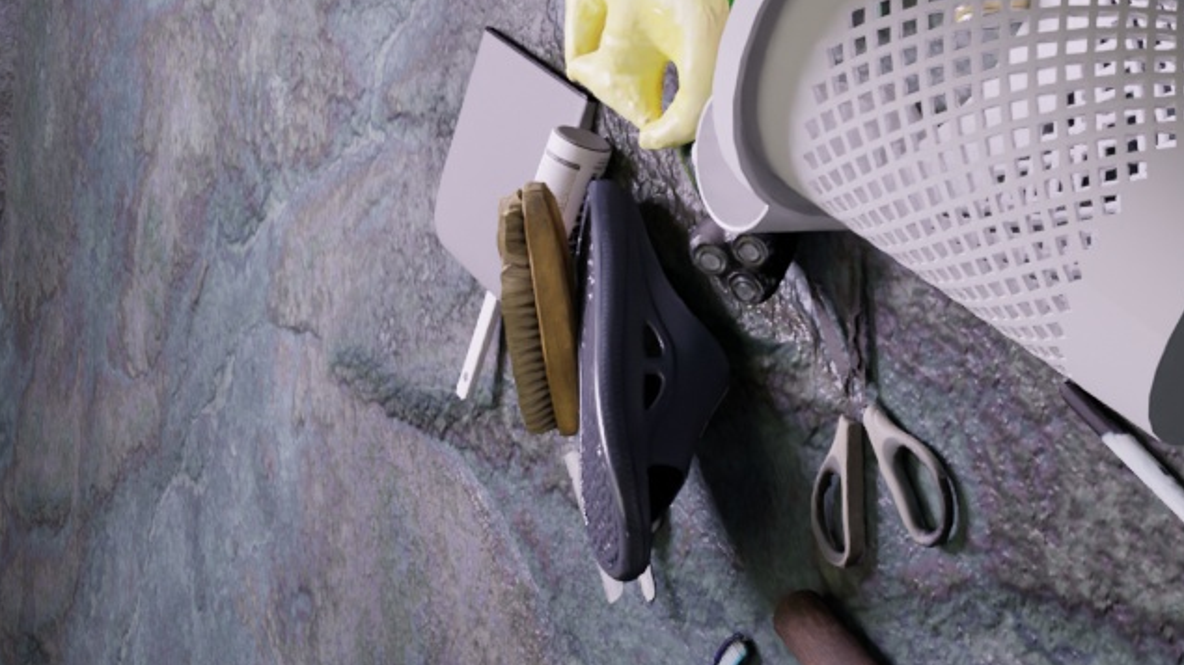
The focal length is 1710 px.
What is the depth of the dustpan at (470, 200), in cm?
121.3
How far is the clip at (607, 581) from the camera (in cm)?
107.2
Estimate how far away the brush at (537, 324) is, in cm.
108.3
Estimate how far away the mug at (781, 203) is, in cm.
86.1
